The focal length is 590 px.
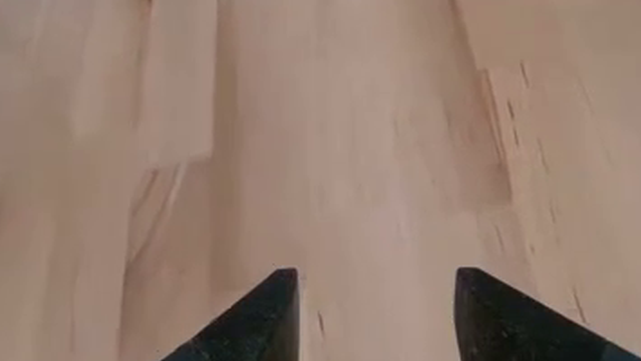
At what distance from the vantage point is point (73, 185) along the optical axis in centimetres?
32.3

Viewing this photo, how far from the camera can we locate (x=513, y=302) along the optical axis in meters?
0.09

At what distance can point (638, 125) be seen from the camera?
24.7cm

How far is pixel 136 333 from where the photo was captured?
26.7cm

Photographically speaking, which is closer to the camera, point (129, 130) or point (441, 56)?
point (441, 56)

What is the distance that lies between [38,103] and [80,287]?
0.14m

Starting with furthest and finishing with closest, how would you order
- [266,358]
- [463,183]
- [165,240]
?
[165,240] > [463,183] > [266,358]

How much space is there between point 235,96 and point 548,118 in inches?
6.32

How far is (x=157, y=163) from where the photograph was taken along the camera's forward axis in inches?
12.32

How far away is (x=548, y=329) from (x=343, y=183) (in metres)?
0.20

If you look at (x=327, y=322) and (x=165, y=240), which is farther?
(x=165, y=240)

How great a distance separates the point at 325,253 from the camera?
0.26 metres

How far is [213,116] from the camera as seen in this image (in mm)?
318

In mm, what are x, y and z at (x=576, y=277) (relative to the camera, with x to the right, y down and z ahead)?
(99, 37, 225)

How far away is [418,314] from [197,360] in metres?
0.18

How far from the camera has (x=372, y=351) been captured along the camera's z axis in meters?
0.23

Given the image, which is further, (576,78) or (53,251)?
(53,251)

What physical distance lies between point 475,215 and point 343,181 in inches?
2.47

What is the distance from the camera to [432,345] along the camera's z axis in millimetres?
228

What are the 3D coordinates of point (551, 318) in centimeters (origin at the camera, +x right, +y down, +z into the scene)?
(3.3, 2.0, 8.2)

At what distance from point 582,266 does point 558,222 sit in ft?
0.07

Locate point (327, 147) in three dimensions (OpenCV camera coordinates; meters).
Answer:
(0.003, -0.016, 0.287)

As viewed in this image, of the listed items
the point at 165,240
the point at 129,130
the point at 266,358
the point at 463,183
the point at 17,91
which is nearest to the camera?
the point at 266,358
